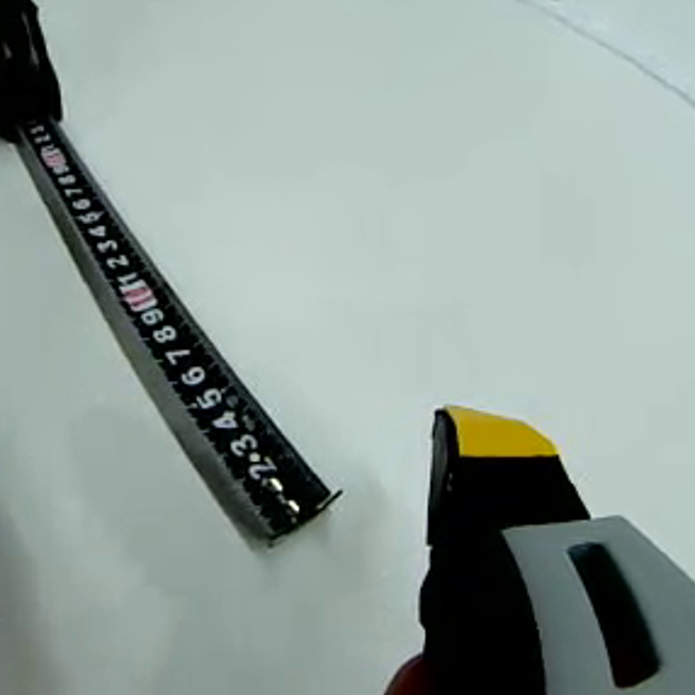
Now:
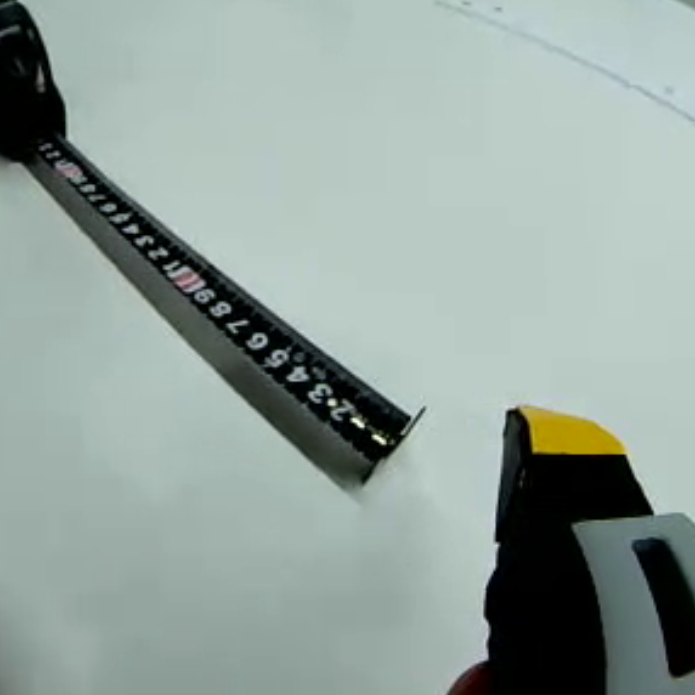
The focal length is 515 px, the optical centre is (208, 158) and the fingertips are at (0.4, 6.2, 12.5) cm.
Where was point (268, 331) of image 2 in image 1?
[207, 367]
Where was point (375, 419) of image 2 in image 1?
[294, 484]
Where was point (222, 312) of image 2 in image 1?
[166, 337]
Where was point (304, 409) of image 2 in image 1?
[221, 462]
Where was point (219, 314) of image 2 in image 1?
[162, 340]
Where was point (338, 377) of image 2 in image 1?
[266, 432]
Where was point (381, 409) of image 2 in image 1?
[303, 475]
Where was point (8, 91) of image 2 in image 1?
[2, 73]
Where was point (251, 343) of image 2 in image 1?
[187, 378]
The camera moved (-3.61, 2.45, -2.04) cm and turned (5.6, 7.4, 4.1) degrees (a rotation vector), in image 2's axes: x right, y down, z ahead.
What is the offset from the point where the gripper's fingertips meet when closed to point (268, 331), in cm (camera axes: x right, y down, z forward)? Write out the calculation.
In image 1: (207, 367)
Lens distortion: small
Without the rotation = (207, 367) rotated by (-5.6, -7.4, -4.1) degrees = (156, 432)
Disparity in x = 156 - 268 = -112 px
Pixels from centre = 156 - 208 = -52 px
Depth = (focal length * move right - pixels from centre * move ahead) / disparity = (515 * (-3.61) - (-52) * (-2.04)) / (-112) = (-1859.15 - 106.08) / (-112) = -1965.23 / (-112) = 17.5 cm
Right of the camera ~ 2.2 cm
Down from the camera ~ 6.2 cm
Offset = (right, down, depth) - fingertips = (2.2, 6.2, 17.5) - (0.4, 6.2, 12.5) = (1.8, 0.0, 5.0) cm
If I closed now, would that point be between the fingertips? no
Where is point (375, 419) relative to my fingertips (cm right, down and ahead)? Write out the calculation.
In image 1: (294, 484)
Lens distortion: too large to triangulate
Depth ~ 13.9 cm
Right of the camera ~ 5.2 cm
Down from the camera ~ 8.1 cm
Offset = (right, down, depth) - fingertips = (5.2, 8.1, 13.9) - (0.4, 6.2, 12.5) = (4.8, 1.9, 1.4) cm
If I closed now, would that point be between the fingertips? no
